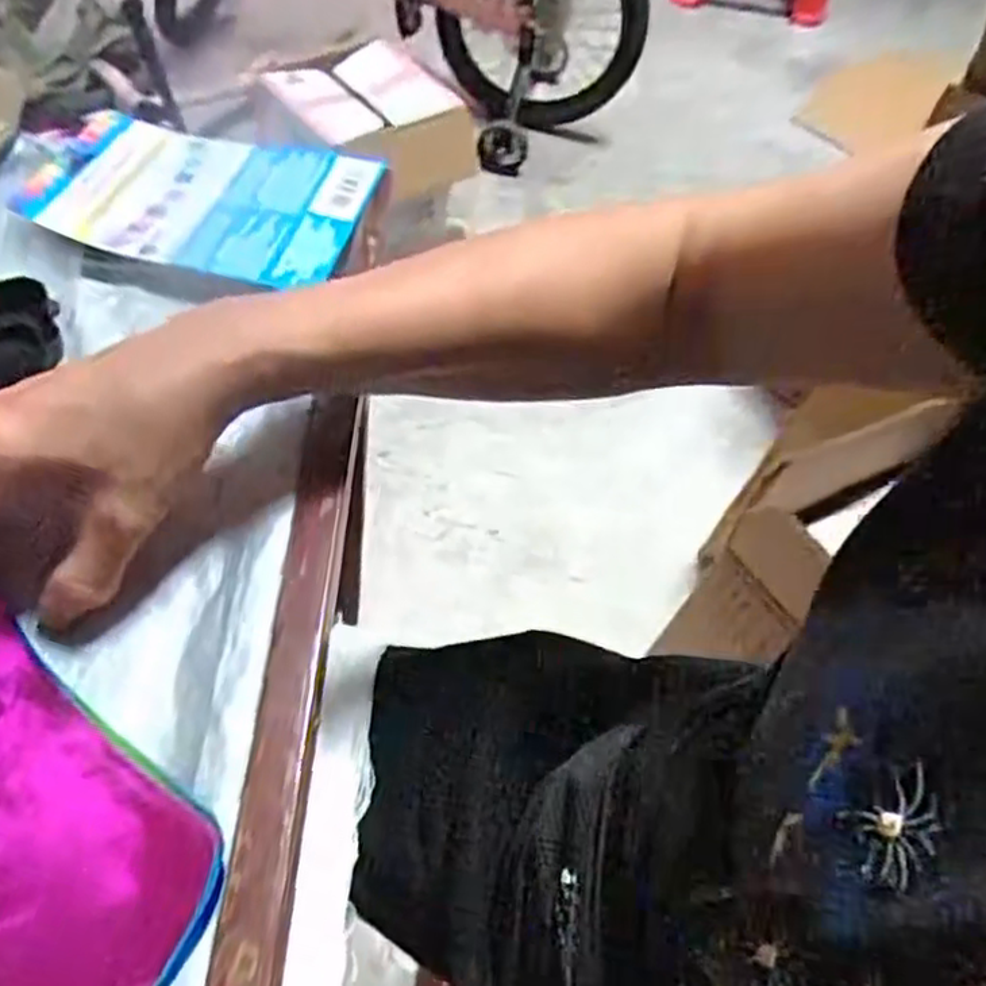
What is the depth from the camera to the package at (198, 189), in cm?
48.6
